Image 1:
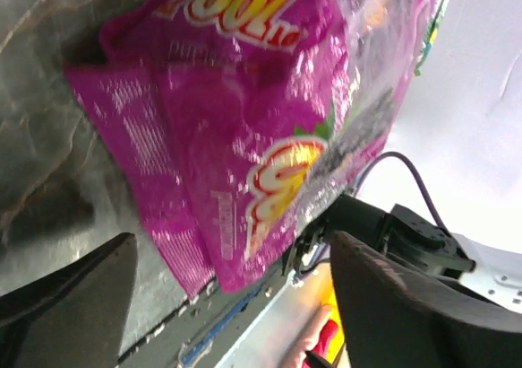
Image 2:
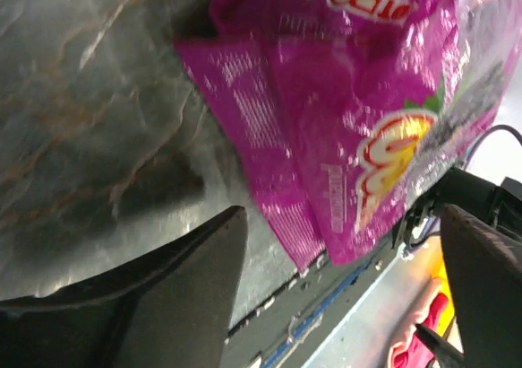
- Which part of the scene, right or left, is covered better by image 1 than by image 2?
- Right
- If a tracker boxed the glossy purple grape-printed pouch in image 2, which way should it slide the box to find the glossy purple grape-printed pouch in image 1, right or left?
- Left
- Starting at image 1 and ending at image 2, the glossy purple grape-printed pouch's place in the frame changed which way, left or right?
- Right
